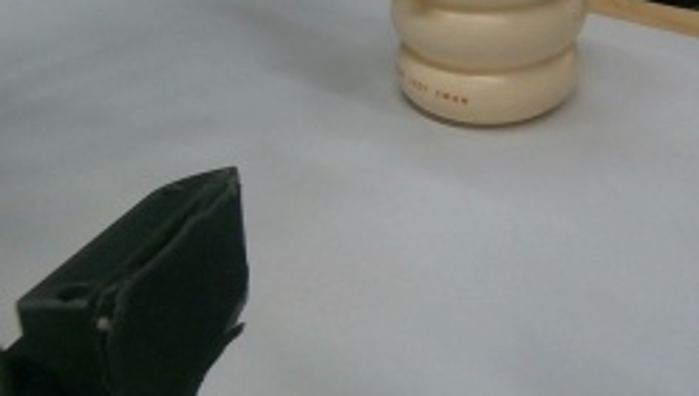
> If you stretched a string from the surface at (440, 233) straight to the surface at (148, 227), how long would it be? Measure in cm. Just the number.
19.3
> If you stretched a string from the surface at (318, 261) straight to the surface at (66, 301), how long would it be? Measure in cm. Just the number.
19.3
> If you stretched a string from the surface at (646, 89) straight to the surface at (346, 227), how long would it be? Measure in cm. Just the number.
19.6
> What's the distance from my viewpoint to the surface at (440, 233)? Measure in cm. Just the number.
25.8
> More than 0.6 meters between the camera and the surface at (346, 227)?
No.
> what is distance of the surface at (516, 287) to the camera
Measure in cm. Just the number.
22.9
